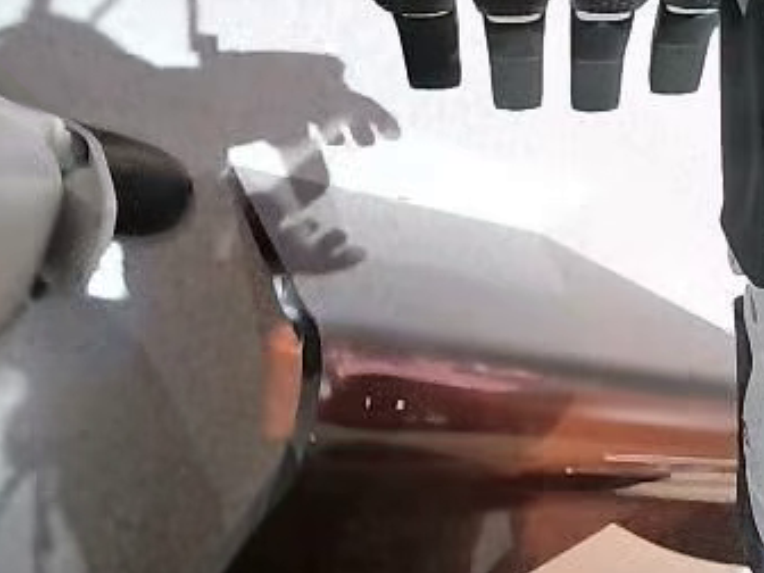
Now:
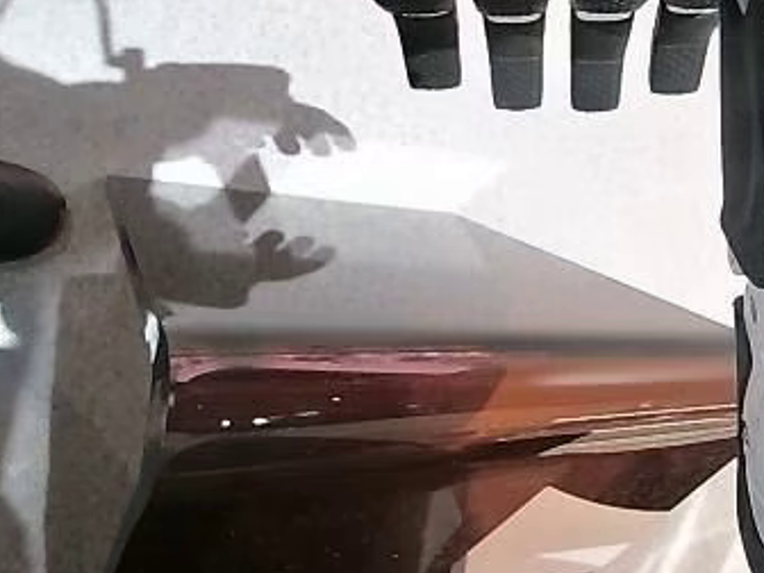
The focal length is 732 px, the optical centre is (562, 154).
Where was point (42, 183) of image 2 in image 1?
[173, 164]
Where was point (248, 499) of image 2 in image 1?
[374, 501]
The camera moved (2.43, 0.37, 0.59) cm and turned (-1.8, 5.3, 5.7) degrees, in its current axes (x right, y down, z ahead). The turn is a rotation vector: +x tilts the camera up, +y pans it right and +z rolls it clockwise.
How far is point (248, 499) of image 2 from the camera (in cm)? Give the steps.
In image 1: (374, 501)
Lens distortion: small
Without the rotation = (374, 501) rotated by (1.8, -5.3, -5.7) degrees = (339, 502)
Disparity in x = 339 - 248 = 91 px
Pixels from centre = 339 - 562 = -223 px
Depth = (focal length · move right - pixels from centre · move ahead) / disparity = (732 · 2.43 - (-223) · 0.59) / 91 = (1778.76 - (-131.57)) / 91 = 1910.33 / 91 = 21.0 cm
